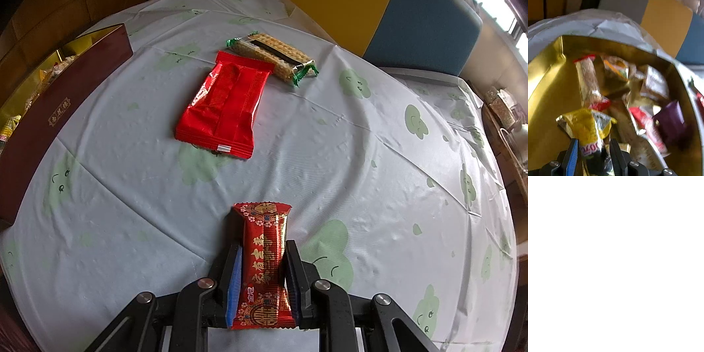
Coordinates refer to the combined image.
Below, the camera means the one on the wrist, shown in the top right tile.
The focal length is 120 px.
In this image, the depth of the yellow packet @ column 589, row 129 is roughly 11 cm.
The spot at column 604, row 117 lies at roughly 13 cm from the camera.
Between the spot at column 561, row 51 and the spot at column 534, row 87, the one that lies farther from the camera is the spot at column 561, row 51.
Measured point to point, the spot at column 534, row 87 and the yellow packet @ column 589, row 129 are 13 cm apart.
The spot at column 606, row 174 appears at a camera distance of 9 cm.
